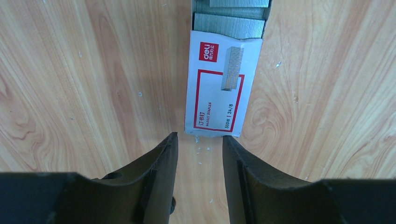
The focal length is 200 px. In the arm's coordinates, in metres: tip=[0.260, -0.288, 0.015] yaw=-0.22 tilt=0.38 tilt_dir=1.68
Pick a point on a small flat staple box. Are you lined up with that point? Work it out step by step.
Small flat staple box: pixel (219, 88)
Spot straight below the gripper: (200, 132)
Offset right in the picture ≈ 0.012 m
Offset up in the picture ≈ 0.043 m
Picture right, in the arm's axes = (cos(yaw), sin(yaw)) = (cos(-0.22), sin(-0.22)) = (0.976, -0.218)
Picture up, in the arm's axes = (-sin(yaw), cos(yaw)) = (0.218, 0.976)
Move = offset right × picture right + offset up × picture up = 0.012 × (0.976, -0.218) + 0.043 × (0.218, 0.976) = (0.021, 0.039) m
Target = tip + move = (0.260, -0.288) + (0.021, 0.039) = (0.281, -0.249) m
Length of the move = √(0.021² + 0.039²) = 0.044 m
Lined up (within 0.02 m)? 0.044 ≥ 0.02, so no
